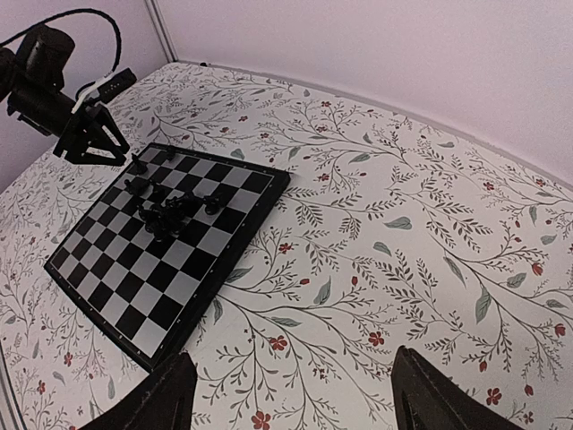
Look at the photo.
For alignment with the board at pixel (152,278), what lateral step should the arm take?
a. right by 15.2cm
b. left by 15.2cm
b

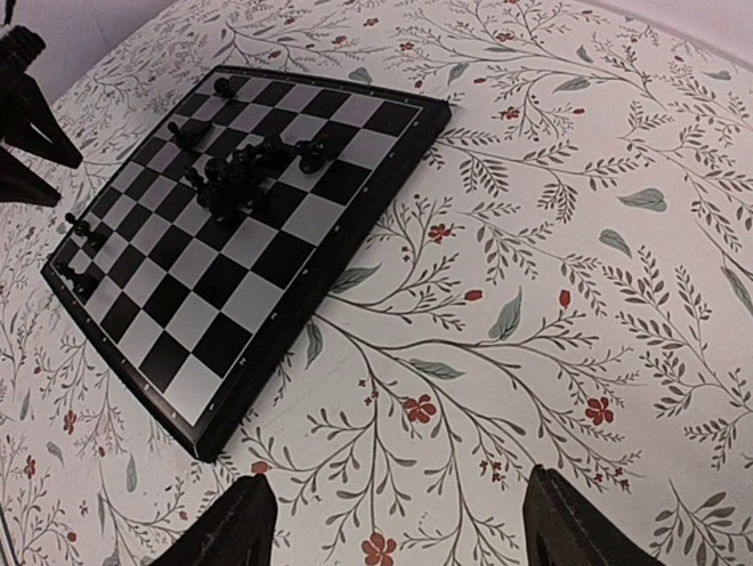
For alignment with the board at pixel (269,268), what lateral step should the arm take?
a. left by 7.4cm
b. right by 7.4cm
a

